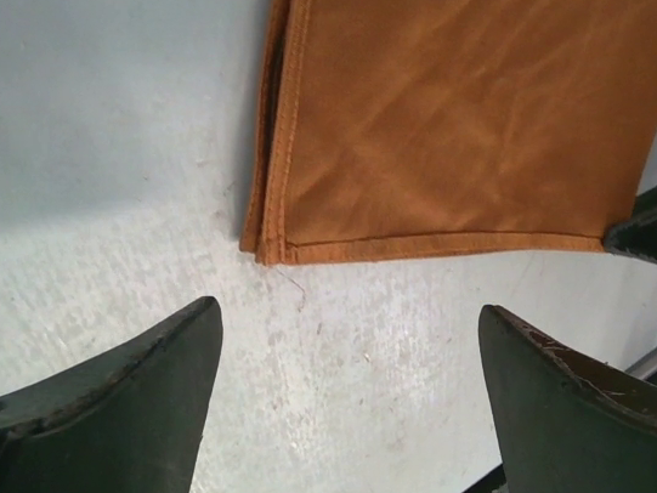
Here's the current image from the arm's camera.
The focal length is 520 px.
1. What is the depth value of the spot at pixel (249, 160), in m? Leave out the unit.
0.178
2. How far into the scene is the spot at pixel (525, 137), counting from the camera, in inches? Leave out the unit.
9.7
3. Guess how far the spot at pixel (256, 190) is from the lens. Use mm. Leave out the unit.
181
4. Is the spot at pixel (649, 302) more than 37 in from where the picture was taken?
no
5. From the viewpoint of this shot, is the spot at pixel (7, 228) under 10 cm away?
no
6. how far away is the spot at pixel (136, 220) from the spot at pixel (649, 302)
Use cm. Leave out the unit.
42.4
